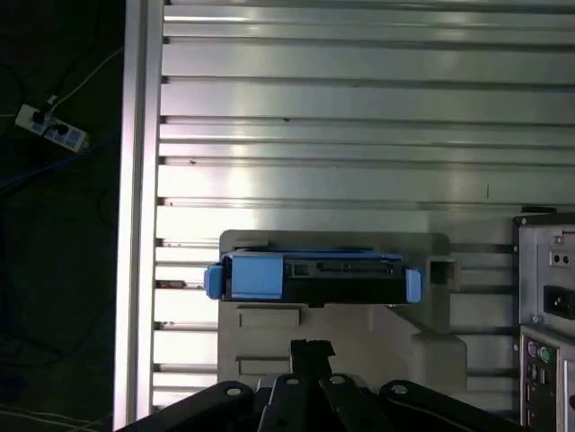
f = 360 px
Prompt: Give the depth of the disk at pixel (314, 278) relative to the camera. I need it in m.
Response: 0.188

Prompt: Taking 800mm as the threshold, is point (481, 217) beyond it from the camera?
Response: no

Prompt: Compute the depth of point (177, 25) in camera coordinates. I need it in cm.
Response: 35.3

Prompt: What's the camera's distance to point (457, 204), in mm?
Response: 348

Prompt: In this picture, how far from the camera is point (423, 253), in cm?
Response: 33.8

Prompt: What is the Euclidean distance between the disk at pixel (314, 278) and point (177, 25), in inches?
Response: 12.0

